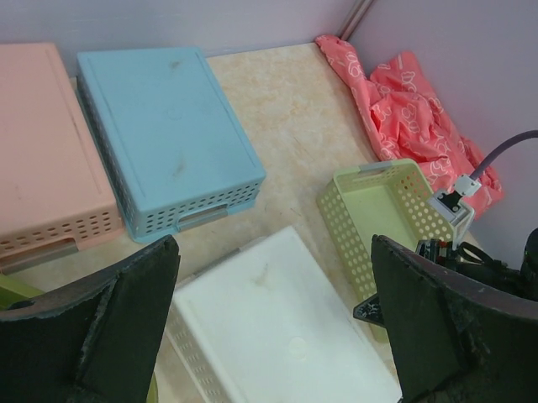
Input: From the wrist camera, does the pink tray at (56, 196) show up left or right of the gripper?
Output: left
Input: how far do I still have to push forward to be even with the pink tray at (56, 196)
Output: 15.9 centimeters
